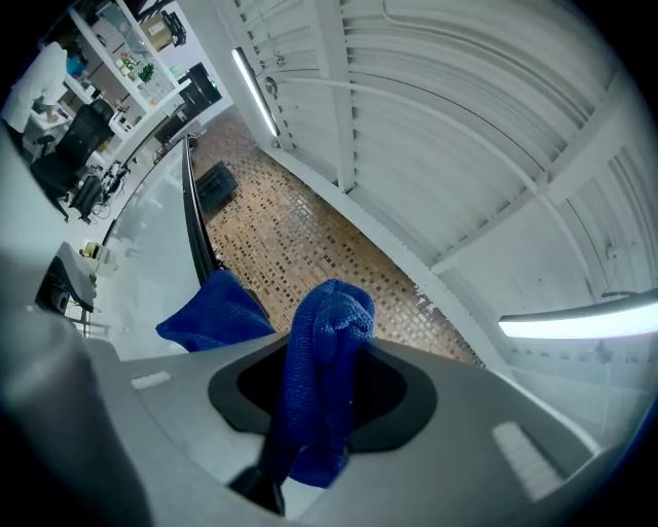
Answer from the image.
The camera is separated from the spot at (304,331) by 0.1 m.
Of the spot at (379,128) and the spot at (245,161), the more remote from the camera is the spot at (245,161).
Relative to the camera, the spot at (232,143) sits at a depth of 2.3 m.
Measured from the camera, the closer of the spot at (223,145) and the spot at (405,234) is the spot at (405,234).
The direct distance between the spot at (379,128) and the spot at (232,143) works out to 2.9 m.
